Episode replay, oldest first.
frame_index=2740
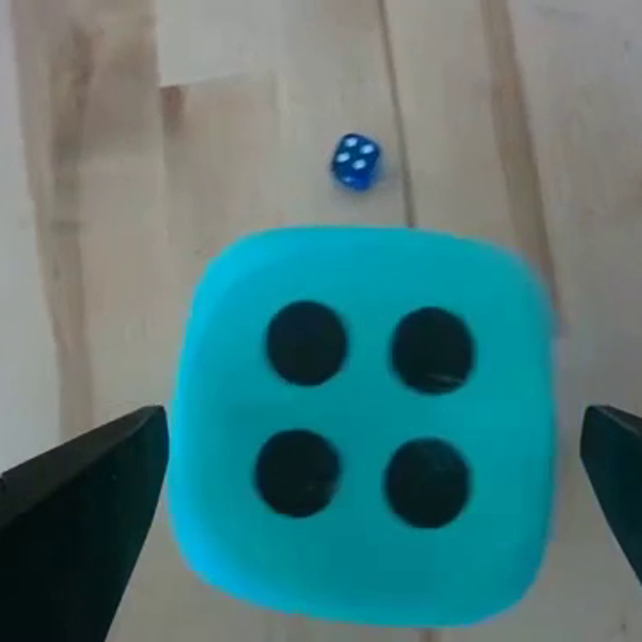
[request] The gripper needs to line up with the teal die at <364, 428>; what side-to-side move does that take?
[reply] About 0.003 m left, I think.
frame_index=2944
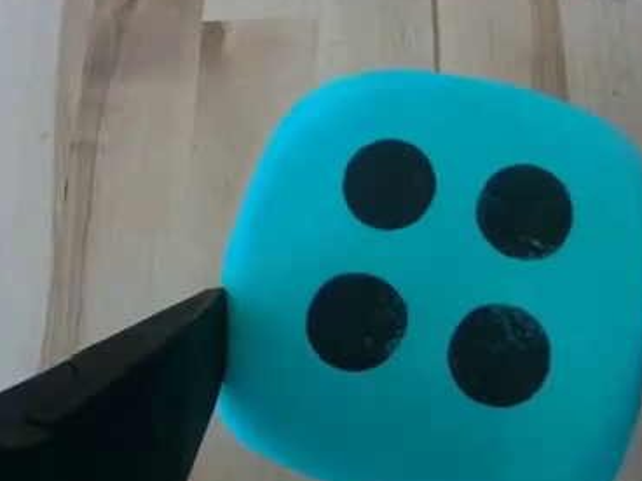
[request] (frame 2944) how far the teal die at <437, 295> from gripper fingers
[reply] 0.014 m.
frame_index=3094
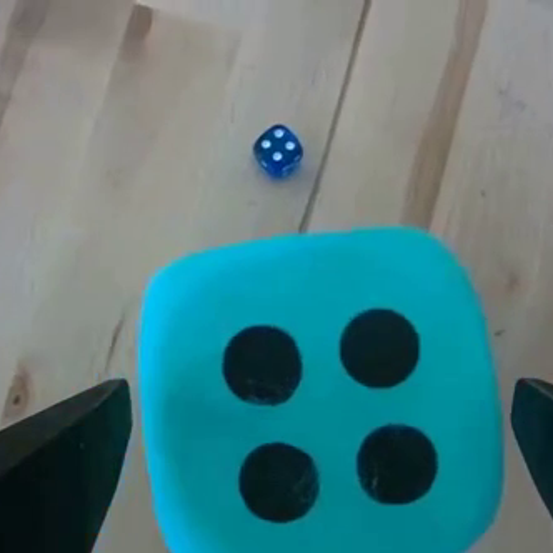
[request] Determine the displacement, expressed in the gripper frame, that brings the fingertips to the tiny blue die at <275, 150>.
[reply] Approximately 0.011 m left, 0.042 m up and 0.098 m forward.
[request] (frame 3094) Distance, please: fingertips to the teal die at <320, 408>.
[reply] About 0.002 m from the teal die at <320, 408>.
